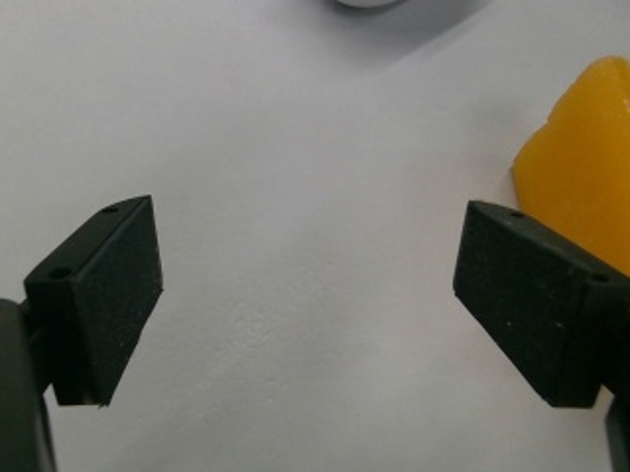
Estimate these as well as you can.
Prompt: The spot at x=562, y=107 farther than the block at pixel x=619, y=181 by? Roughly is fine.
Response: Approx. 3 cm

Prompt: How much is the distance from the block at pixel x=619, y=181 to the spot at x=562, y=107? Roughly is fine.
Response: Approx. 5 cm

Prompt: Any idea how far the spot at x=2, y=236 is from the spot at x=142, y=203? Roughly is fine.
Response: Approx. 13 cm

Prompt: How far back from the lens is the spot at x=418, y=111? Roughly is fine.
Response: Approx. 23 cm

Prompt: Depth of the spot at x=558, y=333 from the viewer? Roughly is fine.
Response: Approx. 8 cm

